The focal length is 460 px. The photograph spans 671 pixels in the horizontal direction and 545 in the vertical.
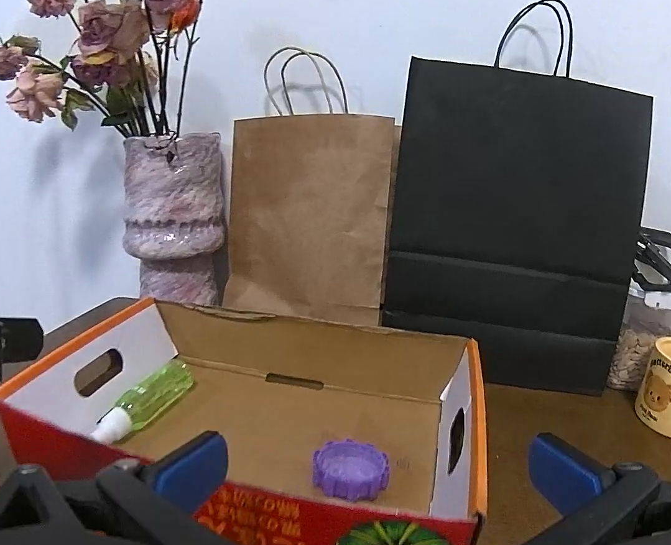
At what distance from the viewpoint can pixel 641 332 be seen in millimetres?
418

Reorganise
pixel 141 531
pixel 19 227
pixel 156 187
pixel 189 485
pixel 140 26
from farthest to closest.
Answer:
pixel 19 227 > pixel 156 187 > pixel 140 26 > pixel 189 485 > pixel 141 531

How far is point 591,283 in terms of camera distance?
1.355 ft

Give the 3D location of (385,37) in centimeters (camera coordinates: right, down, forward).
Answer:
(5.4, -29.1, 51.6)

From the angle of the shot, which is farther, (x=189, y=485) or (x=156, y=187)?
(x=156, y=187)

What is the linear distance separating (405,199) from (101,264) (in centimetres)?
53.5

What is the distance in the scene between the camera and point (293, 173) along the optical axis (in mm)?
528

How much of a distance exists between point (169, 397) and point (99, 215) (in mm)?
448

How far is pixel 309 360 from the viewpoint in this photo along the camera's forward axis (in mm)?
438

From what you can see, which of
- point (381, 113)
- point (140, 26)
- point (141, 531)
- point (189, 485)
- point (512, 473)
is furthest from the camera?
point (381, 113)

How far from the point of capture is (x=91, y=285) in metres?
0.73

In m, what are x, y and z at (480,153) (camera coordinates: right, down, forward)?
(0.137, -0.118, 0.423)

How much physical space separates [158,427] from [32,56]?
21.45 inches

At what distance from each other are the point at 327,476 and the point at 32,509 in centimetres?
23.7

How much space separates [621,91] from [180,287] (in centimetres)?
54.1

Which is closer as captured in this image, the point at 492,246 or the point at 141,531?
the point at 141,531

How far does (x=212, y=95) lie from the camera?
590 millimetres

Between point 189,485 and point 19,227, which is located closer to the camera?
point 189,485

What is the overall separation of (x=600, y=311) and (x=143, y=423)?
0.44 m

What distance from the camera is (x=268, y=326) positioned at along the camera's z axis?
1.444 ft

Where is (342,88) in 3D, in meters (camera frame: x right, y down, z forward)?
(0.005, -0.227, 0.539)

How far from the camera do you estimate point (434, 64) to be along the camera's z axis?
41.9cm

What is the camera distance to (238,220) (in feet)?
1.88
